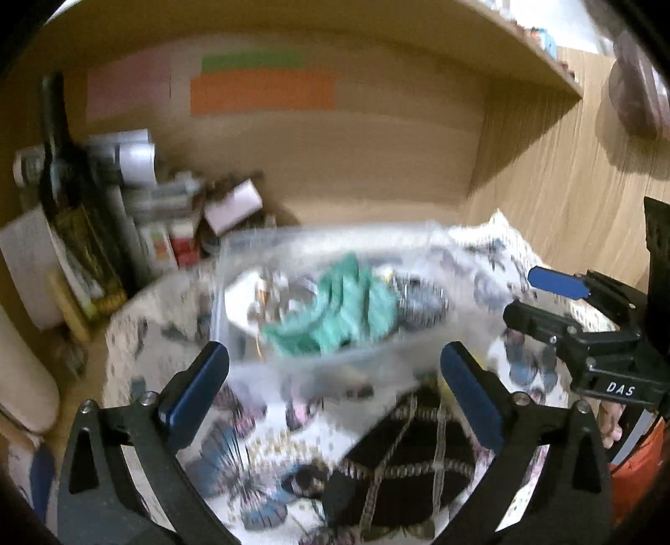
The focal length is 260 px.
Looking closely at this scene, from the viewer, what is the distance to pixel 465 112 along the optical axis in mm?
379

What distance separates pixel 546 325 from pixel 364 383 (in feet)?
0.49

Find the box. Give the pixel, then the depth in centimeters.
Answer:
(235, 293), 18.5 centimeters

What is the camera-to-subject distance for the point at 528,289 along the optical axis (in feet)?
1.11

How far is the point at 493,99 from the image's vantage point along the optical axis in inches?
13.83

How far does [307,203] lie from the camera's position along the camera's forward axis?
40.9 cm

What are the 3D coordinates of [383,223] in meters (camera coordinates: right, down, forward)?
(0.094, -0.091, 0.481)

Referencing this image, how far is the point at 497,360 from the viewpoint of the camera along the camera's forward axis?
0.23 meters

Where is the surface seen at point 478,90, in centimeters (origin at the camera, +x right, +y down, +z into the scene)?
(28.1, -35.3, 35.1)

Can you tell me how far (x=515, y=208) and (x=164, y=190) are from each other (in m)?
0.55

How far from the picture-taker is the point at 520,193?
1.196 feet

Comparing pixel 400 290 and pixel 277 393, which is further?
pixel 400 290

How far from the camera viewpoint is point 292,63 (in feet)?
0.87

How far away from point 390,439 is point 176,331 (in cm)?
22.5

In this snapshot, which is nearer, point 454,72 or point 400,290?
point 400,290

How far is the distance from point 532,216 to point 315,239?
1.256 ft

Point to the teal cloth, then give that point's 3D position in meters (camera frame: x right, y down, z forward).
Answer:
(339, 310), at (0.004, 0.030, 0.194)

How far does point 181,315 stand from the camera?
8.67 inches

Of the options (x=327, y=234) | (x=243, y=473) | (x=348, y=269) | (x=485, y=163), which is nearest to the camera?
(x=243, y=473)
